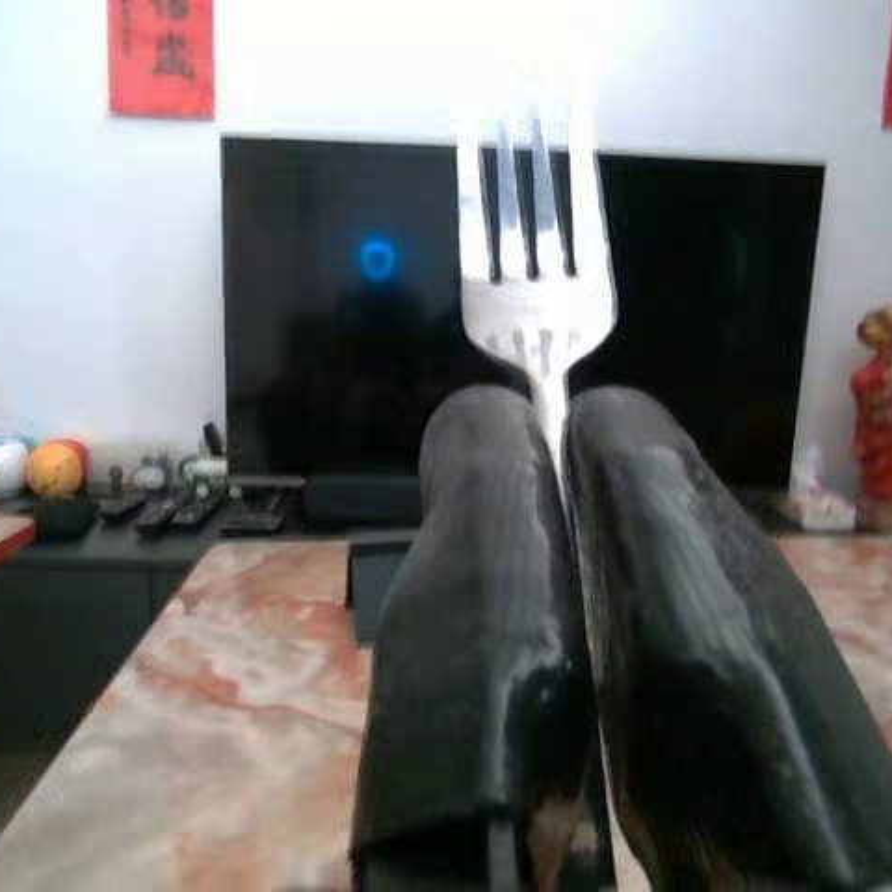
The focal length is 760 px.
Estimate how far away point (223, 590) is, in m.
0.688
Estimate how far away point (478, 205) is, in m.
0.132
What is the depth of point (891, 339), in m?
1.458
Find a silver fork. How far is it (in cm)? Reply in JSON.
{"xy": [537, 324], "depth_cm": 11.9}
